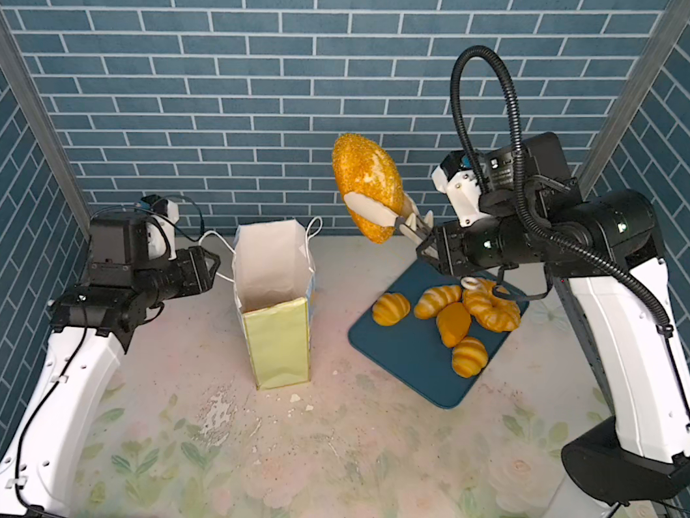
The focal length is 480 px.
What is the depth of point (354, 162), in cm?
72.2
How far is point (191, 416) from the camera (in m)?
0.935
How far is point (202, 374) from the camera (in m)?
0.999
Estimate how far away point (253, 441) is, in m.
0.905
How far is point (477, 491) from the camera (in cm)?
84.6
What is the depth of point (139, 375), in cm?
99.4
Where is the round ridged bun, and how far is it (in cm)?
(390, 310), 104.7 cm
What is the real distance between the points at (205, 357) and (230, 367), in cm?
6.1
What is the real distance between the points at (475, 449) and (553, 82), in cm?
73.8
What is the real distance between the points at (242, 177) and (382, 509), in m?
0.775
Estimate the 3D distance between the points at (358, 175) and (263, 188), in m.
0.490
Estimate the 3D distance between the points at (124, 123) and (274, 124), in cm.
32.5
